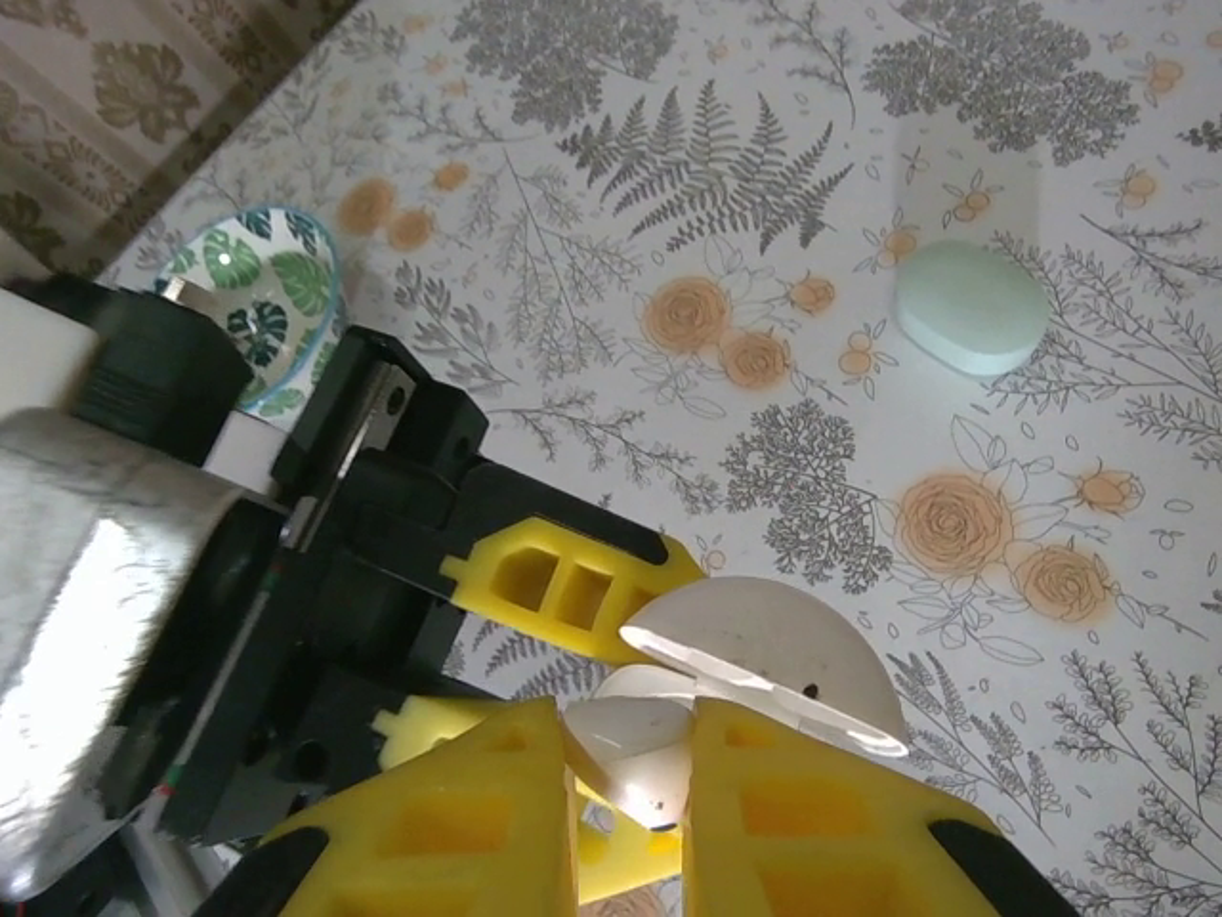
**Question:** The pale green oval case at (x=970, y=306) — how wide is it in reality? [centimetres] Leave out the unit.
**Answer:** 6.0

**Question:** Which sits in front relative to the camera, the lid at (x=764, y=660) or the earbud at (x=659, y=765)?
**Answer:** earbud

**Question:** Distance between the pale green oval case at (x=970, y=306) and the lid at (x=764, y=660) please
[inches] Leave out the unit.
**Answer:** 8.8

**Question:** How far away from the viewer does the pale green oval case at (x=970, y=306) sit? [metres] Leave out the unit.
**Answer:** 0.283

